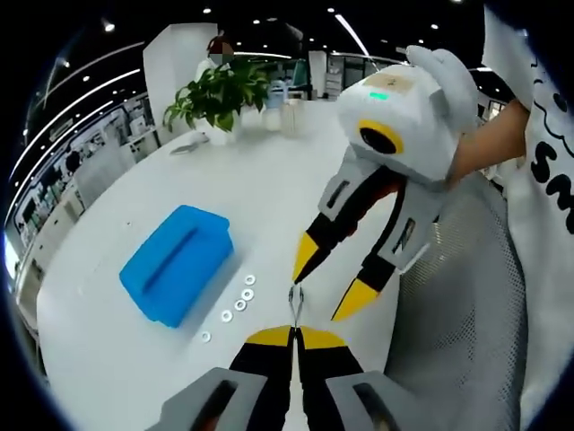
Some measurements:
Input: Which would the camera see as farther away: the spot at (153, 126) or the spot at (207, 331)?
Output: the spot at (153, 126)
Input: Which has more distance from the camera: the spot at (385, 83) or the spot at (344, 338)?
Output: the spot at (344, 338)
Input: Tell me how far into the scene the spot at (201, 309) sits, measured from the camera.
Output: roughly 21.5 cm
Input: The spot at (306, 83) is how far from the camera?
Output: roughly 139.1 cm
